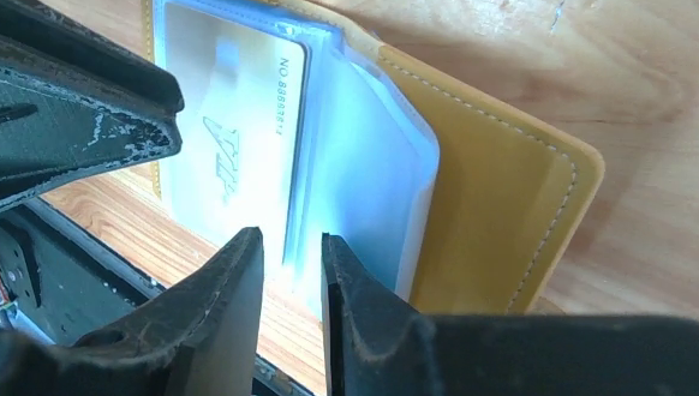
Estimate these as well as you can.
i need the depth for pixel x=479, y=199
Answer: ~0.128 m
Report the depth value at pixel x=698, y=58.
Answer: ~0.104 m
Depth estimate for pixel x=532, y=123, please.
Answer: ~0.117 m
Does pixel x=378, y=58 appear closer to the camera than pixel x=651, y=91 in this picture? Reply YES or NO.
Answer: NO
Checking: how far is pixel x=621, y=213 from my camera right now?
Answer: ~0.125 m
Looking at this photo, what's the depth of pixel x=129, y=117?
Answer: ~0.123 m
